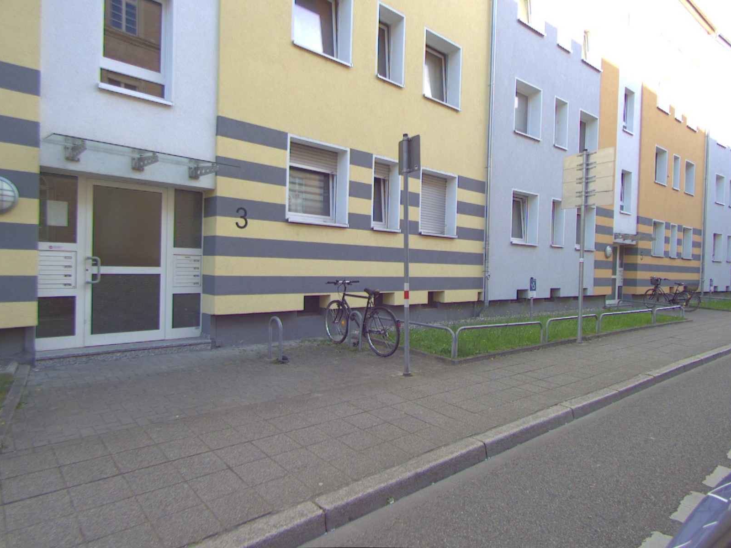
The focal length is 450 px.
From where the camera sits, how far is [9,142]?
15.9 feet

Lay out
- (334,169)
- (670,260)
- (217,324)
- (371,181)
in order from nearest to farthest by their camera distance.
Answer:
1. (217,324)
2. (334,169)
3. (371,181)
4. (670,260)

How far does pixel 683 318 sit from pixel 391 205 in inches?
360

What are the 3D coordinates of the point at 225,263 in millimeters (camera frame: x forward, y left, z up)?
(6593, 2057, 149)

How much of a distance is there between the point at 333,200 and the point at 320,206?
0.90 feet

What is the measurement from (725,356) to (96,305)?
1030 centimetres

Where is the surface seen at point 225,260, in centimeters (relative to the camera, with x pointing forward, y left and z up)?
(659, 205, 19)

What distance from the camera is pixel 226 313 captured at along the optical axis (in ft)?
22.2

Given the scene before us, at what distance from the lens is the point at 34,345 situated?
17.0ft

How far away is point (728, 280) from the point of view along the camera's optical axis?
23.1 m

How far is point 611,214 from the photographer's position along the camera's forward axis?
15.1 metres

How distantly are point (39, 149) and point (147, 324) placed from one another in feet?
8.10

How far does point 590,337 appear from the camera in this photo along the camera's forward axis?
8.94 metres

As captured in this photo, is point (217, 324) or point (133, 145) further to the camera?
point (217, 324)

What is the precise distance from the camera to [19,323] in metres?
4.98

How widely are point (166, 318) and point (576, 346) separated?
266 inches

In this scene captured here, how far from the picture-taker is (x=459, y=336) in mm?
7584

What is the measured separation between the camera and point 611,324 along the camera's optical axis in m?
10.3

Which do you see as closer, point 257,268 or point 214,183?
point 214,183

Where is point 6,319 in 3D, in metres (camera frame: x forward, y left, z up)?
(4.89, 3.92, -0.48)

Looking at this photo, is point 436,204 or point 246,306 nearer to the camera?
point 246,306

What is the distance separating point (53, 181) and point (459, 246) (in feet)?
25.3

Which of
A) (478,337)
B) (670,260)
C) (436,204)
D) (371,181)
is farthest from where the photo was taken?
(670,260)
